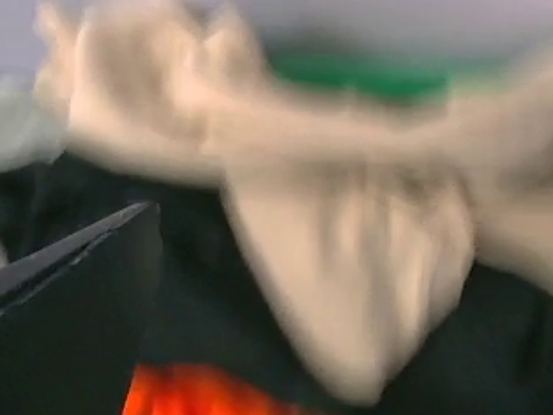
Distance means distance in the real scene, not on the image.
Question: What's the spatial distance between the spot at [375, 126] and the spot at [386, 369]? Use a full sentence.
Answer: The spot at [375, 126] and the spot at [386, 369] sit about 11.1 centimeters from each other.

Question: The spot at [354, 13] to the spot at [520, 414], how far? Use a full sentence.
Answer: The vector from the spot at [354, 13] to the spot at [520, 414] has a length of 20.1 centimeters.

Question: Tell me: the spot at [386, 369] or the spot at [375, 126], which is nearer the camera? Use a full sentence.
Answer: Between the spot at [386, 369] and the spot at [375, 126], the one that comes first in depth is the spot at [375, 126].

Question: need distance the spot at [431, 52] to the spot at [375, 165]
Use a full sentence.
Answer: Measured point to point, the spot at [431, 52] and the spot at [375, 165] are 8.6 centimeters apart.

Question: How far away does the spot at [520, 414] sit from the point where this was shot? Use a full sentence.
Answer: The camera sees the spot at [520, 414] at a depth of 30.4 centimeters.

